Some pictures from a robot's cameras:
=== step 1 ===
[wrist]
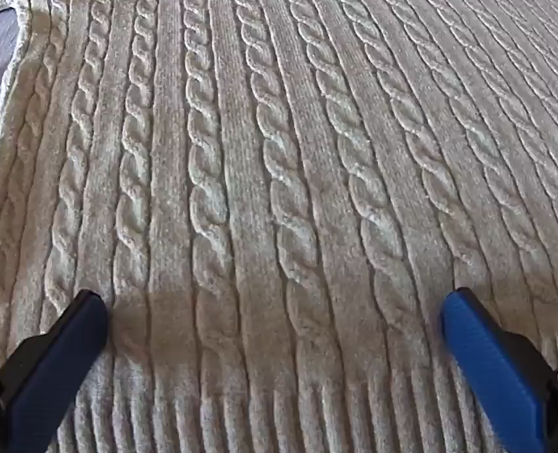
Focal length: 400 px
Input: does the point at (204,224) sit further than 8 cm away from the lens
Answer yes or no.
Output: Yes
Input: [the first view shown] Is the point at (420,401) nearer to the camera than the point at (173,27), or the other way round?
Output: The point at (420,401)
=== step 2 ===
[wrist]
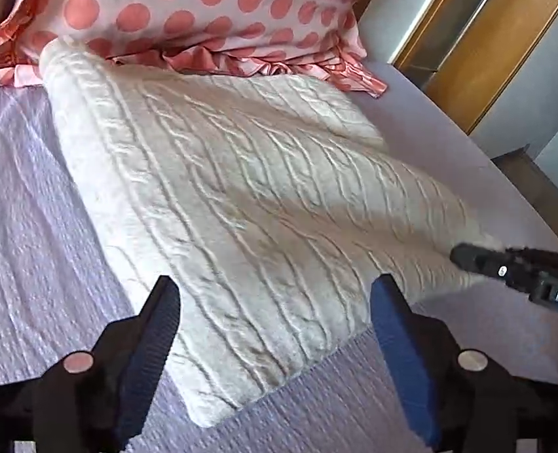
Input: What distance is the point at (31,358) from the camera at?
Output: 14 cm
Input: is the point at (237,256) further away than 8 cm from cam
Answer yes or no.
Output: Yes
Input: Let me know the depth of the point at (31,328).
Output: 15 cm
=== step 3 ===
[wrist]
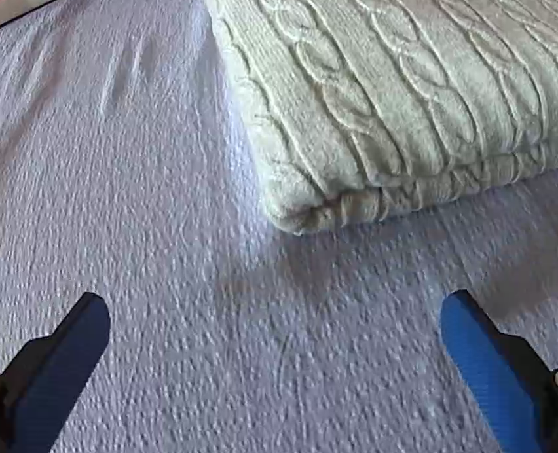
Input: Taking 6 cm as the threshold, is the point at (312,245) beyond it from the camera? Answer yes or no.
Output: Yes
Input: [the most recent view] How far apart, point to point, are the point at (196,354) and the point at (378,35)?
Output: 12 cm
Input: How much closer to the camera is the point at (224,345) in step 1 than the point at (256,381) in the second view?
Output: 5 cm
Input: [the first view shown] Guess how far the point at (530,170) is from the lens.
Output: 14 cm
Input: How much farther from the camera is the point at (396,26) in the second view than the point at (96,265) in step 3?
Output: 56 cm
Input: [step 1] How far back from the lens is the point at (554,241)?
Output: 12 cm
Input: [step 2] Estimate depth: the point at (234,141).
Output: 21 cm
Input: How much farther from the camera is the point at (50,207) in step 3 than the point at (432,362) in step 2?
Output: 6 cm
